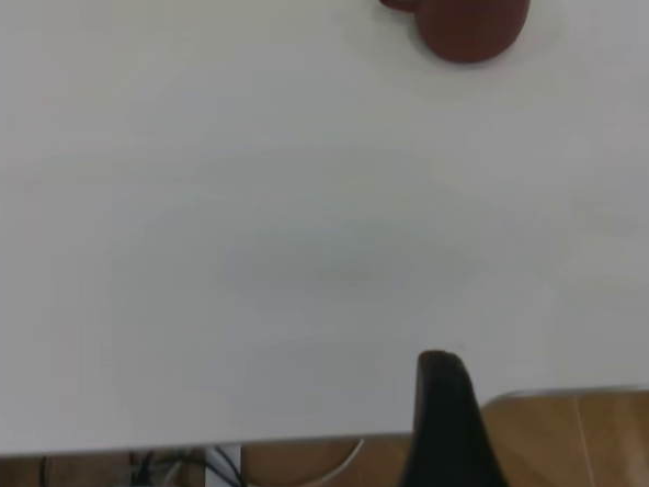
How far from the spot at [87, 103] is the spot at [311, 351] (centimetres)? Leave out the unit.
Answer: 28.7
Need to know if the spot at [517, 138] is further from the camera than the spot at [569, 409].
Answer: no
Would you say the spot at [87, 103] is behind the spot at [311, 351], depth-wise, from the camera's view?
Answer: yes
